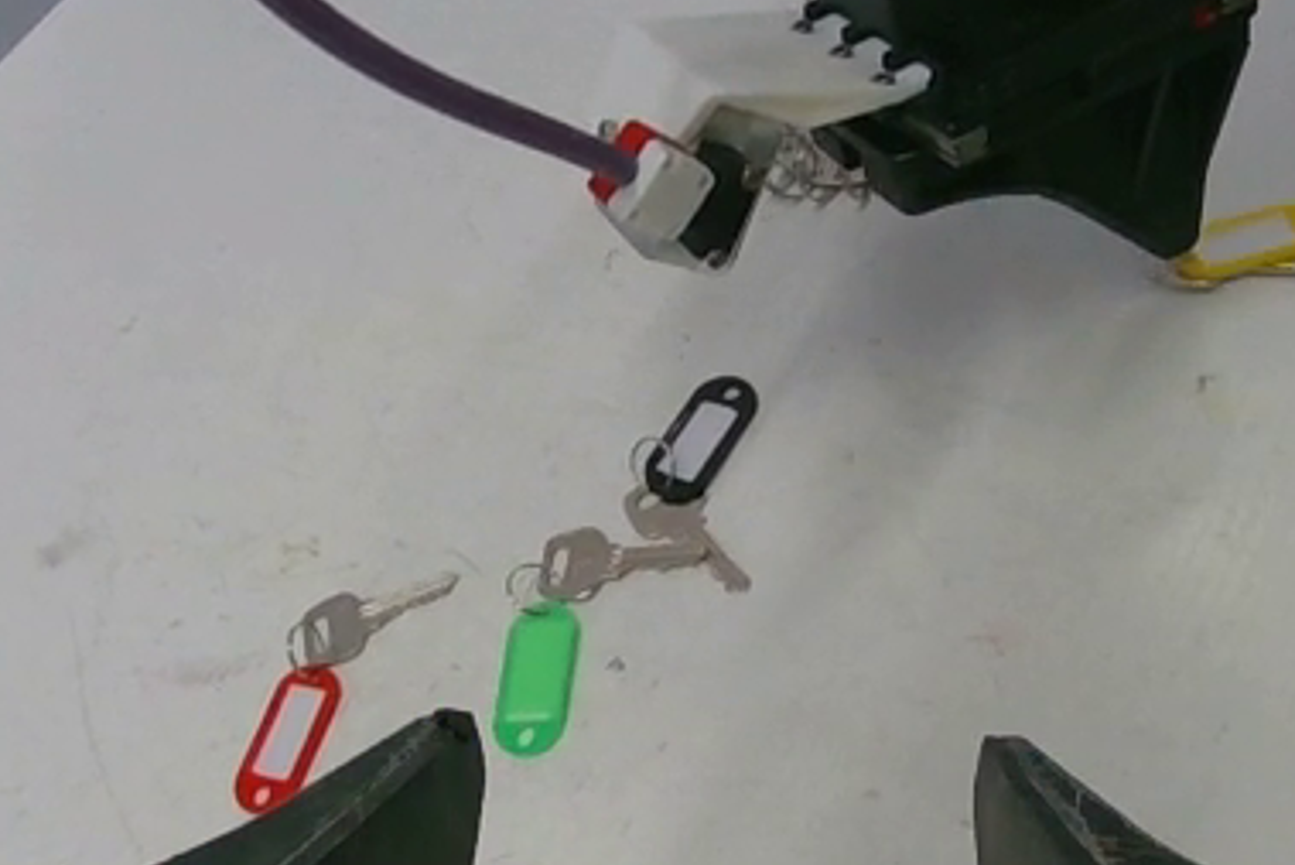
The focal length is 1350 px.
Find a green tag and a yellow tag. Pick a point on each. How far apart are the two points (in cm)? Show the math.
Green tag: pixel (548, 630), depth: about 40.1 cm
Yellow tag: pixel (1269, 237), depth: about 40.7 cm
Gap in the image plane: about 24.9 cm
Depth gap = 40.7 - 40.1 = 0.6 cm
Total distance = sqrt(gap in the image plane^2 + depth gap^2) = sqrt(24.9^2 + 0.6^2) = 24.9 cm
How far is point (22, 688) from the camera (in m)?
0.45
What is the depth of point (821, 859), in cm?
35.0
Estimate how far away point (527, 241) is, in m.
0.49
